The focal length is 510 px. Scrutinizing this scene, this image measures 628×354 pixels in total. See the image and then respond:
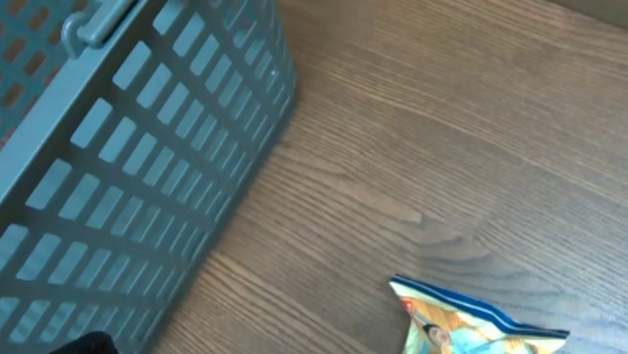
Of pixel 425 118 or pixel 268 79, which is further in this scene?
pixel 425 118

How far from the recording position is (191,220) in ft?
1.32

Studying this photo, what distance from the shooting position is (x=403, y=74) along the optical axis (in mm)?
501

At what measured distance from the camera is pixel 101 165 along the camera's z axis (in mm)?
288

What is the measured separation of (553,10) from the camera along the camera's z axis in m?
0.48

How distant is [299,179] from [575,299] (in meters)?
0.27

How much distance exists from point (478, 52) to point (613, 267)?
235 millimetres

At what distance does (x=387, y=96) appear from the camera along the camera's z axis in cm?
49.7

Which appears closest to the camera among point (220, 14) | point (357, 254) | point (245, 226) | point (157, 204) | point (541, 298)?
point (220, 14)

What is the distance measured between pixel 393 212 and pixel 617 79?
244mm

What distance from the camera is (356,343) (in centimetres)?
42.7

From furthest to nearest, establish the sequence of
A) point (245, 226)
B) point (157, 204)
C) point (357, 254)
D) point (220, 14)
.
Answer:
point (245, 226)
point (357, 254)
point (157, 204)
point (220, 14)

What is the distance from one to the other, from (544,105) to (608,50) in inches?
3.33

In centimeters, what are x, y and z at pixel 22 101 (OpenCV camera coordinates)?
(-28.0, -7.3, 52.8)

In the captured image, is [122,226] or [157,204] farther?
[157,204]

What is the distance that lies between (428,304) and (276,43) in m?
0.24

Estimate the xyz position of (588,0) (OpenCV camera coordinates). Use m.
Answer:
(0.266, -0.172, 0.465)

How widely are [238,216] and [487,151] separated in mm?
241

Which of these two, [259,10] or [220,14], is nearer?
[220,14]

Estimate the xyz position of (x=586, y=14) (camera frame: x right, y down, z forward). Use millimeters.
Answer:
(268, -160, 473)

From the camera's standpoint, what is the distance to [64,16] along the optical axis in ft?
1.72

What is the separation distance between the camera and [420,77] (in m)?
0.49

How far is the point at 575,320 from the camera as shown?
0.39 m
